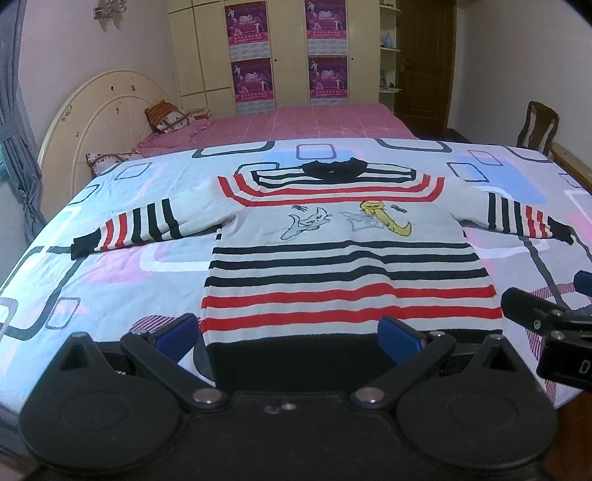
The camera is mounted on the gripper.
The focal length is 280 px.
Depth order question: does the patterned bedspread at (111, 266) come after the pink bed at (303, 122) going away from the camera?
No
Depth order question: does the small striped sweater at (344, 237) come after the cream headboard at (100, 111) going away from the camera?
No
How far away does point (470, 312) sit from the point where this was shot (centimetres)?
29.5 cm
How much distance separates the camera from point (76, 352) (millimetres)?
71 mm
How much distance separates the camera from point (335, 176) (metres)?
0.578 m
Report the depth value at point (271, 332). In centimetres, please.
30.6 cm
